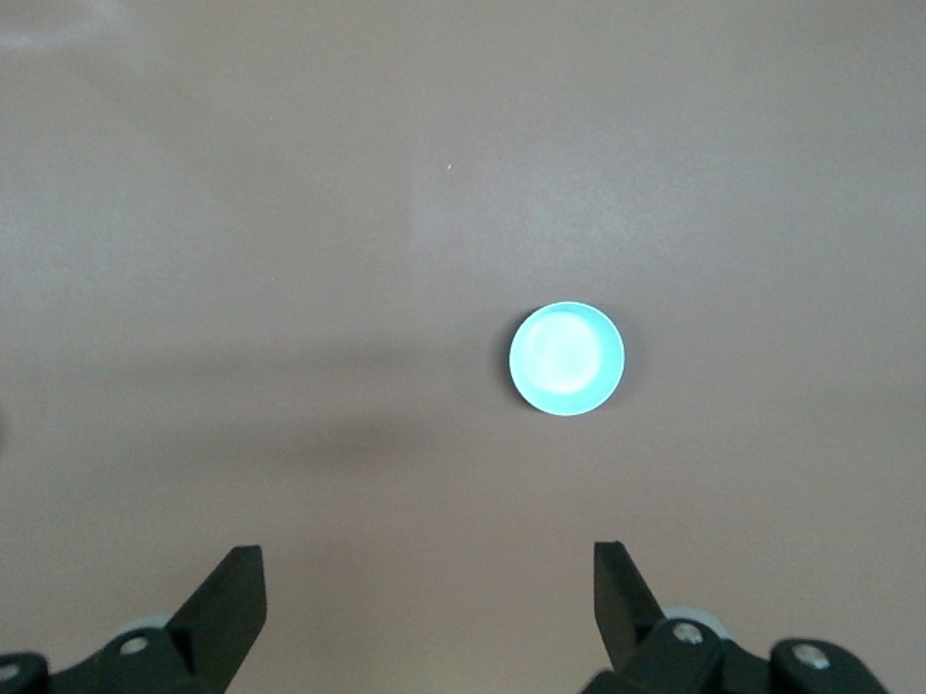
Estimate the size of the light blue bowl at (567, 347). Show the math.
True span ≈ 12.3 cm
Opposite edges: (510, 359), (624, 359)
Span in pixels = 624 - 510 = 114 px
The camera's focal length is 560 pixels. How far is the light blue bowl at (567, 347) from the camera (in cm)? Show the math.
Depth = focal length × true span / span in pixels = 560 × 12.3 / 114 = 60.4 cm
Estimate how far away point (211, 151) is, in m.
0.605
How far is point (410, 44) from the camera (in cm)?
58.7
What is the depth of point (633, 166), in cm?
60.2
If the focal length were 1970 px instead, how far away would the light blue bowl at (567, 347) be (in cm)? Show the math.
Depth = focal length × true span / span in pixels = 1970 × 12.3 / 114 = 212.6 cm
